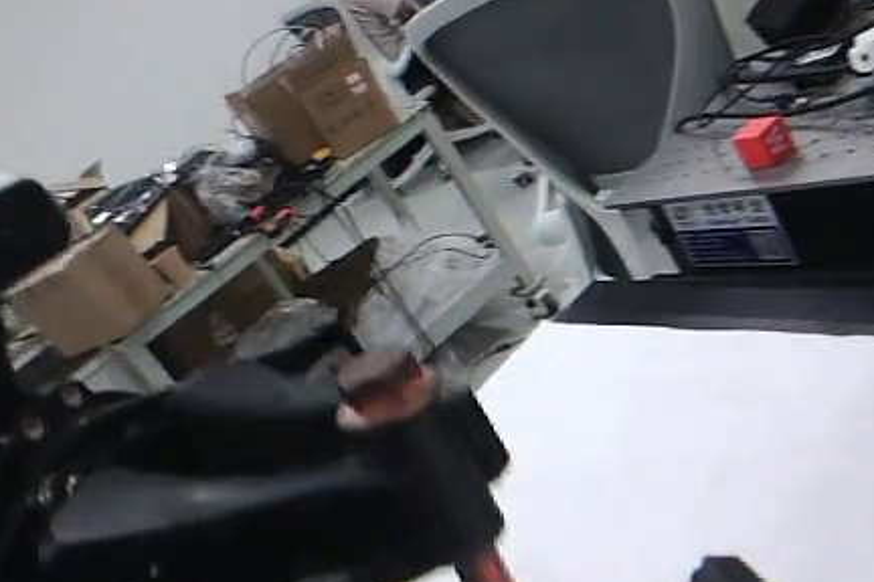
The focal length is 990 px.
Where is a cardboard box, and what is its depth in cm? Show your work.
Pixel: (98, 292)
Endpoints: (45, 334), (139, 254)
Apparent size = sqrt((139 - 45)^2 + (334 - 254)^2) = 123 px
Actual size ≈ 24.8 cm
Distance from the camera = focal length * actual size / apparent size = 990 * 24.8 / 123 = 199.6 cm
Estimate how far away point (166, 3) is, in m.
3.310
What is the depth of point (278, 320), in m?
2.425
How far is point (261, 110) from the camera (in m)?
2.215
